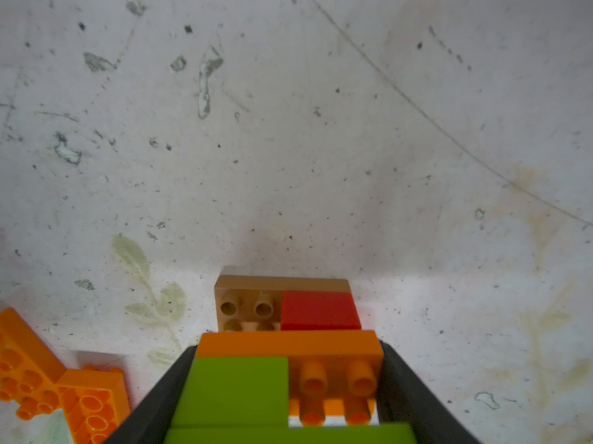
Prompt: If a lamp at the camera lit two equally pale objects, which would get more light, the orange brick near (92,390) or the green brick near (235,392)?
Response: The green brick

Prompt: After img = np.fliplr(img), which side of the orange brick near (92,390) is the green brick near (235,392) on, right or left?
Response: Left

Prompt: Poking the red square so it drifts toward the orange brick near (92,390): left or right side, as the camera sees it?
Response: Right

